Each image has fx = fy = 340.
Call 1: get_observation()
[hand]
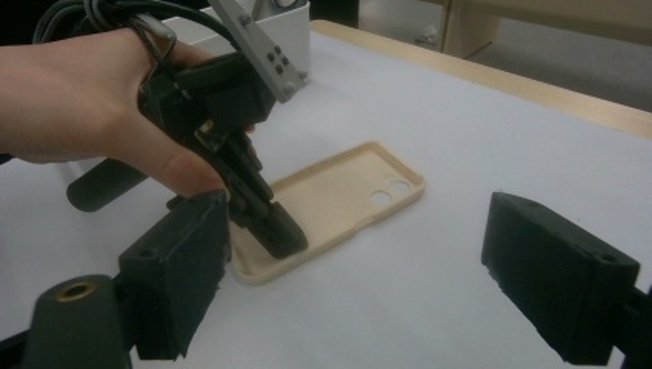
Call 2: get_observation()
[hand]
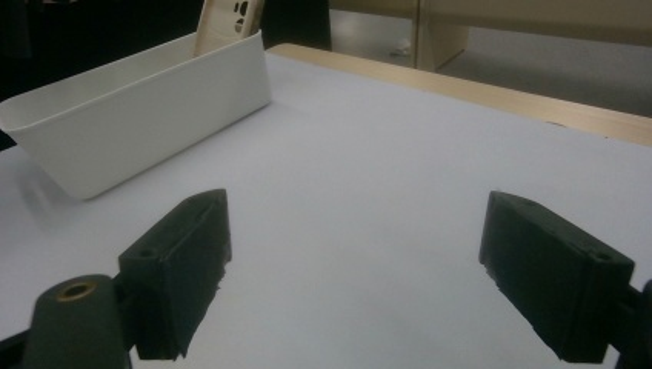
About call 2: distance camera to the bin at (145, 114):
0.347 meters.
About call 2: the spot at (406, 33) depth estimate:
2.461 meters.
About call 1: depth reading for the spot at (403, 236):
0.256 meters.
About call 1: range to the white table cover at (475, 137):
0.337 meters.
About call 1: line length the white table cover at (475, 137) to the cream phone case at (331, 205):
0.169 meters.
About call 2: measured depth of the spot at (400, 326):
0.215 meters.
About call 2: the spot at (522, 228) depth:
0.080 meters.
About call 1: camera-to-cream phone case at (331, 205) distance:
0.284 meters.
